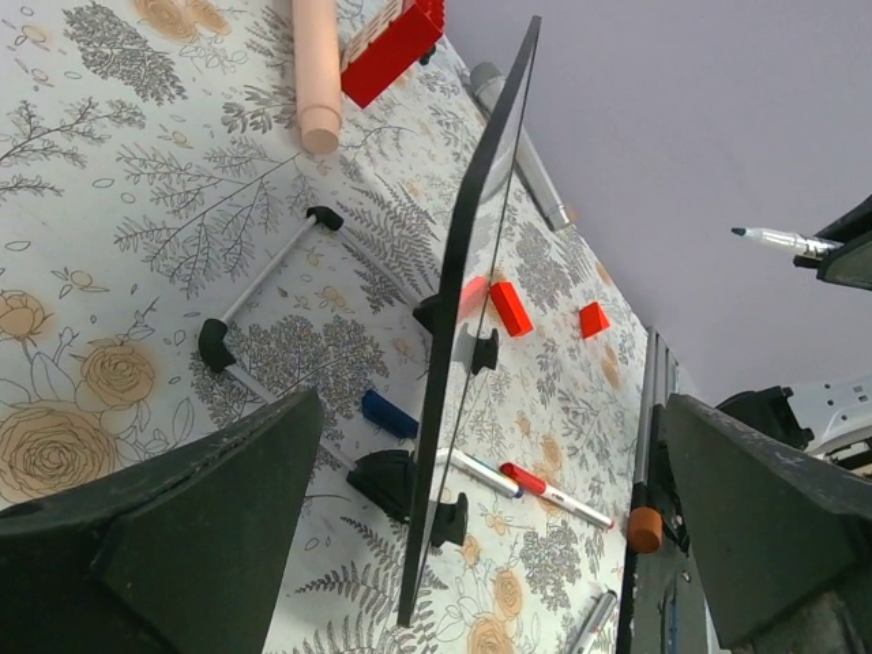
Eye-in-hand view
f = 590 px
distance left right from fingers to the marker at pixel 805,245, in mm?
152 millimeters to the right, more or less.
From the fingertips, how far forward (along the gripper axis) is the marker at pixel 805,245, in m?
0.132 meters ahead.
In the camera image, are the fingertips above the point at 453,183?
No.
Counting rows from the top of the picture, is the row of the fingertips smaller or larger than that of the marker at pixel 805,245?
The row number is larger for the fingertips.
